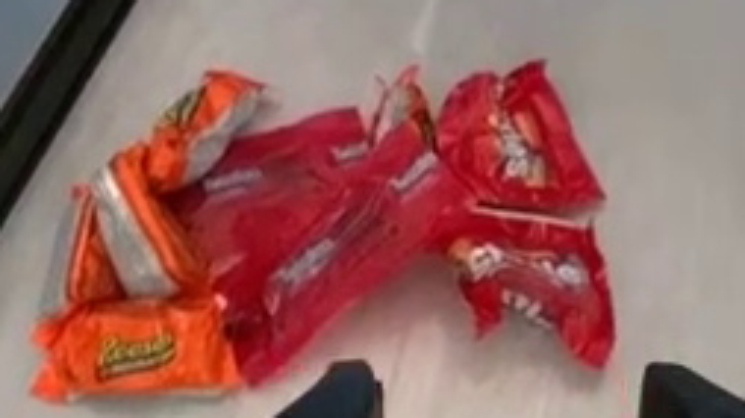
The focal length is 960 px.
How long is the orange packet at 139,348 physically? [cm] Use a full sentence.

At full length, the orange packet at 139,348 measures close to 7.0 cm.

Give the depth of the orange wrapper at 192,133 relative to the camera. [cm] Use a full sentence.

The orange wrapper at 192,133 appears at a camera distance of 40.3 cm.

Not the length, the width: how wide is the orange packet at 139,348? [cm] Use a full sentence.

Side to side, the width of the orange packet at 139,348 is about 3.6 cm.

